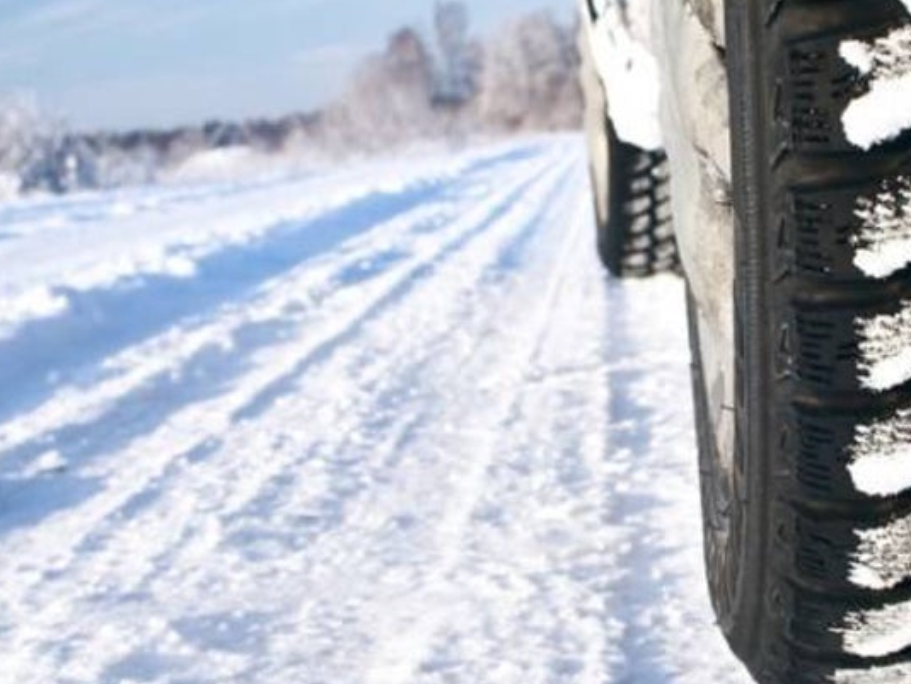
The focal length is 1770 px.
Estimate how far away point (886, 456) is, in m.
1.481
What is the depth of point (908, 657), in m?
1.539
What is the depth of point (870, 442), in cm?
148.0
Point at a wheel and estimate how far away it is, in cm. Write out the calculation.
Pixel: (625, 188)
Edges: (580, 11), (649, 273)
Size in the image = √((649 − 580)² + (273 − 11)²) = 271 px
Real size ≈ 56.0 cm
Distance from the camera = focal length × real size ÷ size in the image = 1770 × 56.0 ÷ 271 = 365.8 cm
